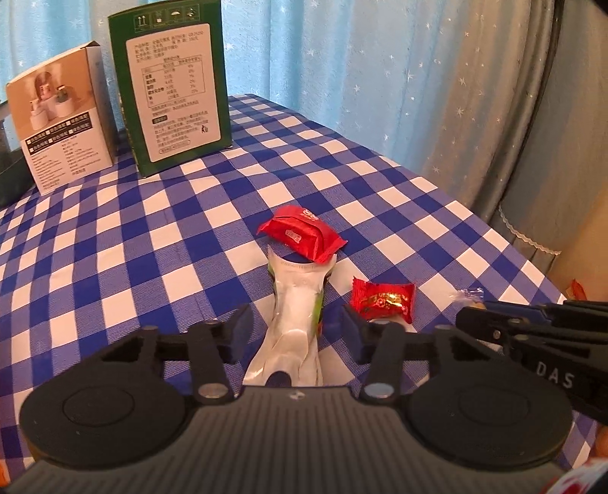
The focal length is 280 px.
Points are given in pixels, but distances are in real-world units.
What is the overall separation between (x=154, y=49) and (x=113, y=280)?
0.765 ft

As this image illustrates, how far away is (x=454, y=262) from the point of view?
22.4 cm

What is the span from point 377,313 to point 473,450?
0.487 ft

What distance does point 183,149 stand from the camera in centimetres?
31.5

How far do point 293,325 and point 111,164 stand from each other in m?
0.351

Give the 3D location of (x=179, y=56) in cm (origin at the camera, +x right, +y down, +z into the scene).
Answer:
(-12.6, -19.9, 24.1)

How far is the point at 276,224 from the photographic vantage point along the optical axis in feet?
0.729

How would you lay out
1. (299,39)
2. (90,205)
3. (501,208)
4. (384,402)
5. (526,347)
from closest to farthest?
(384,402), (526,347), (90,205), (299,39), (501,208)

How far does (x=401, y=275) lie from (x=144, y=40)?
0.335 m

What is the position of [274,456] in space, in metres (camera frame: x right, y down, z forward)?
(-0.004, 0.040, 0.041)

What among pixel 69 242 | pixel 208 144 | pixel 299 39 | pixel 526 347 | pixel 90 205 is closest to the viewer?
pixel 526 347

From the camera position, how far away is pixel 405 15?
1.663 ft

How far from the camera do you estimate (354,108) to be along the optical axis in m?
0.699

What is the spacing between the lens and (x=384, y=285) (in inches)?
7.35

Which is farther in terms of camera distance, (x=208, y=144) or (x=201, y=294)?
(x=208, y=144)

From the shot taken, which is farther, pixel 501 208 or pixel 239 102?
pixel 501 208

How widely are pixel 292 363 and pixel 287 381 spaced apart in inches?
0.43

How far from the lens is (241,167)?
1.035 ft

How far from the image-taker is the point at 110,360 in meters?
0.068

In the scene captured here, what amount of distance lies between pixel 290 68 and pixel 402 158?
48.0cm

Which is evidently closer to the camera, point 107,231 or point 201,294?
point 201,294

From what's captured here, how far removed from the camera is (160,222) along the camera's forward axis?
9.73 inches

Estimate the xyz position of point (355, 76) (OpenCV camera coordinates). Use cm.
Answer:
(15.2, -42.1, 63.2)
